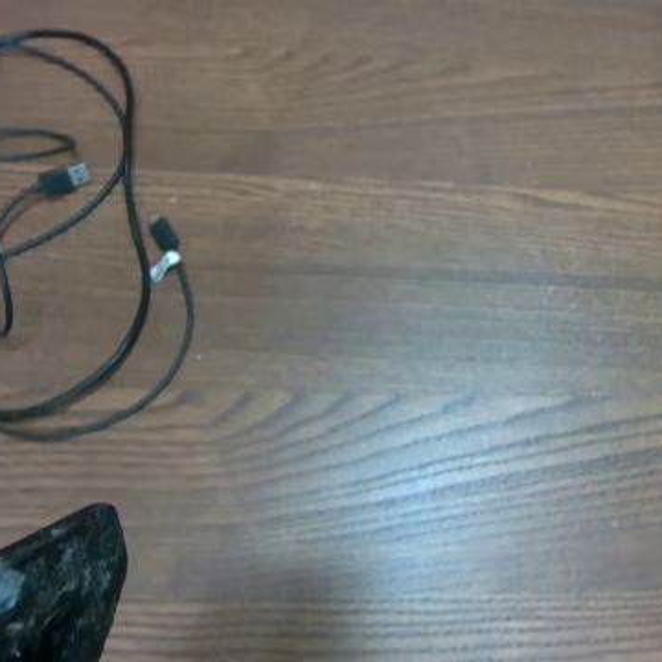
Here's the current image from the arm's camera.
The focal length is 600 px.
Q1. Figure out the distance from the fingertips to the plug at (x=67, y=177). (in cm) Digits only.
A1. 41.4

